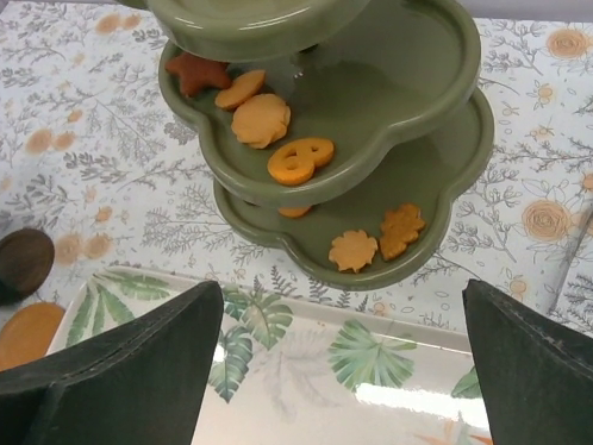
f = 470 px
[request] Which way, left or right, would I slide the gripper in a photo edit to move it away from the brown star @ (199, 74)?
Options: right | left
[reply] right
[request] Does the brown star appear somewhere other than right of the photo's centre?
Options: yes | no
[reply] yes
